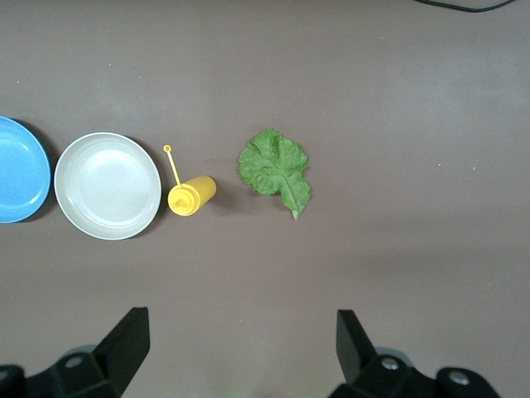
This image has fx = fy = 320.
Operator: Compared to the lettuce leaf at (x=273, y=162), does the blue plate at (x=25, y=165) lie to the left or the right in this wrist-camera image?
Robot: left
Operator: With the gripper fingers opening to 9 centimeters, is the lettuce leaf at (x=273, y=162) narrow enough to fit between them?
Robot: no
